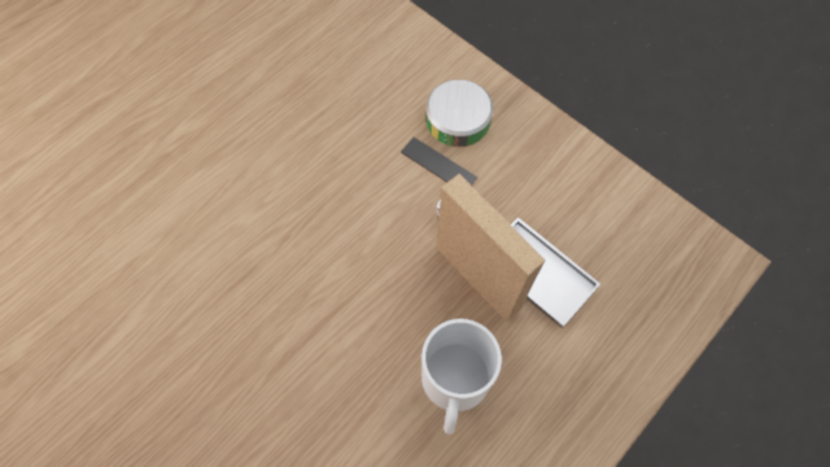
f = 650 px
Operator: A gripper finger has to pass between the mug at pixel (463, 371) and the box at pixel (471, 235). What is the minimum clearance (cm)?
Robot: 4.7 centimetres
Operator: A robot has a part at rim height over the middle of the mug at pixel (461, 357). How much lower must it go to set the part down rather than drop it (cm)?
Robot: 8.5 centimetres
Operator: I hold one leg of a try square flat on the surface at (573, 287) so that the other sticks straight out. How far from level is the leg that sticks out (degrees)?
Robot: 90 degrees
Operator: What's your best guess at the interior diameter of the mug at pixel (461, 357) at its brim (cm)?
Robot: 7.1 centimetres
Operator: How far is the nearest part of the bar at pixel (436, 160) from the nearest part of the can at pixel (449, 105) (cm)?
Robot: 1.3 centimetres
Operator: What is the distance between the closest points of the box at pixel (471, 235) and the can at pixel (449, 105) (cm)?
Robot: 12.1 centimetres
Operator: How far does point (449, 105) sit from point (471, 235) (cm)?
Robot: 23.0 centimetres
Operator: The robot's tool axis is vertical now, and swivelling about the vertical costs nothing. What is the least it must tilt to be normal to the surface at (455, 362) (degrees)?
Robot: 0 degrees
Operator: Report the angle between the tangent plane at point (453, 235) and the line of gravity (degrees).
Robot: 0 degrees
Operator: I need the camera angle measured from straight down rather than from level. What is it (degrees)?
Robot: 24 degrees
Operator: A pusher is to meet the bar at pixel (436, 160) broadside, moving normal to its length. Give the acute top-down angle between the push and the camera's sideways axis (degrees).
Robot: 54 degrees
